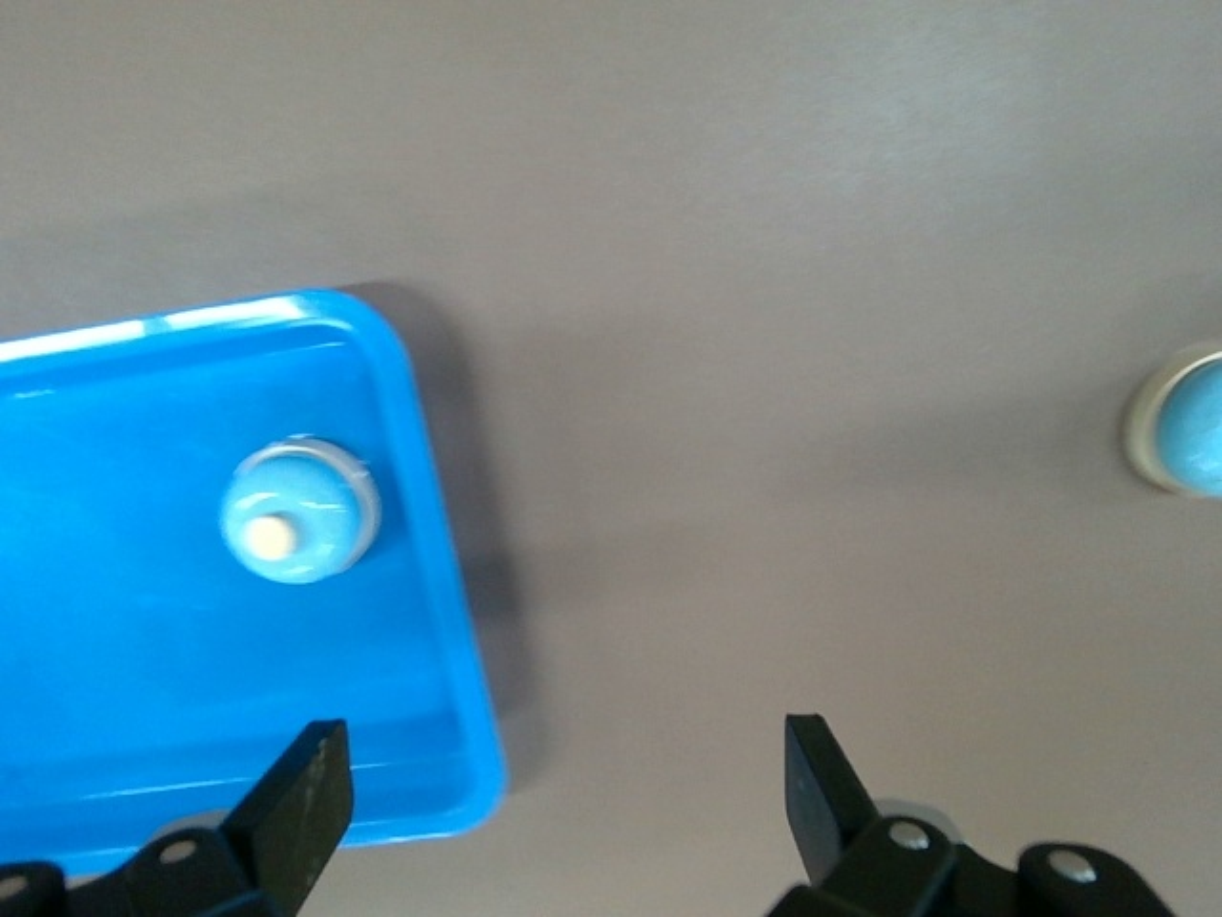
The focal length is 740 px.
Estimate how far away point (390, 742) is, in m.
0.375
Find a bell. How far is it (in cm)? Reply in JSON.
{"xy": [296, 514], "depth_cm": 30.6}
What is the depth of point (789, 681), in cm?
36.1
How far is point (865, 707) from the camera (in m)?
0.363
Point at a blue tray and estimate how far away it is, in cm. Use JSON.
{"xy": [113, 631], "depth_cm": 36.4}
